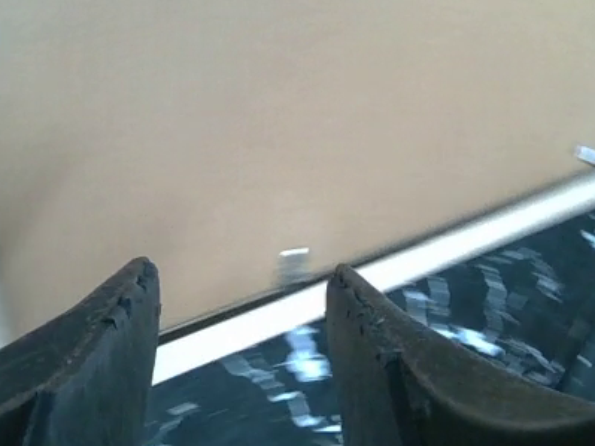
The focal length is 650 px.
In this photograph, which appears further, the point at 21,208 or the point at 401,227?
the point at 401,227

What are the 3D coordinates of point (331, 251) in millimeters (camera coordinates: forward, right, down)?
(298, 15, 13)

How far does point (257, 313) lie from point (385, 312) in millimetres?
172

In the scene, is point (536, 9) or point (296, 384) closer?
point (296, 384)

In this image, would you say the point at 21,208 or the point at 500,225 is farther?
the point at 500,225

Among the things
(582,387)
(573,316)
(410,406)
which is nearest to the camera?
(410,406)

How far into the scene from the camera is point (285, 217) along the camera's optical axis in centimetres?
27.8

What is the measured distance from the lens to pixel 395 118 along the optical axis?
0.297 meters

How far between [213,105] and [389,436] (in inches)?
7.41

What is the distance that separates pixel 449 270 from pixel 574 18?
0.148 metres

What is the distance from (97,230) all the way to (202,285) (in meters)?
0.052

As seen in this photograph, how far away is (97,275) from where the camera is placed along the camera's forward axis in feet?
0.785

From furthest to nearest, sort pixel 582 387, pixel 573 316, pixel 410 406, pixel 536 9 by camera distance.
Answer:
1. pixel 582 387
2. pixel 573 316
3. pixel 536 9
4. pixel 410 406

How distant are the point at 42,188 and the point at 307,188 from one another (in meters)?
0.112

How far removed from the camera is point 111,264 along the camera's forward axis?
241mm

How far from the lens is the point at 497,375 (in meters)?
0.086

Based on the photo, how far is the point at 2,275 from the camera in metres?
0.219

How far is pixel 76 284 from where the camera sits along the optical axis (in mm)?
235

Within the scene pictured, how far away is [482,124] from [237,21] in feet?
0.480

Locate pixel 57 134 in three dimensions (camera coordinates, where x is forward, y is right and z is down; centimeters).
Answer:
(21.7, -8.3, -3.1)

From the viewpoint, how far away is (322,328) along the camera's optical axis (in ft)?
1.011

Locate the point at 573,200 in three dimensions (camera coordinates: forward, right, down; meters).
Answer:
(0.383, 0.158, -0.013)

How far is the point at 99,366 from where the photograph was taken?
8.5 centimetres
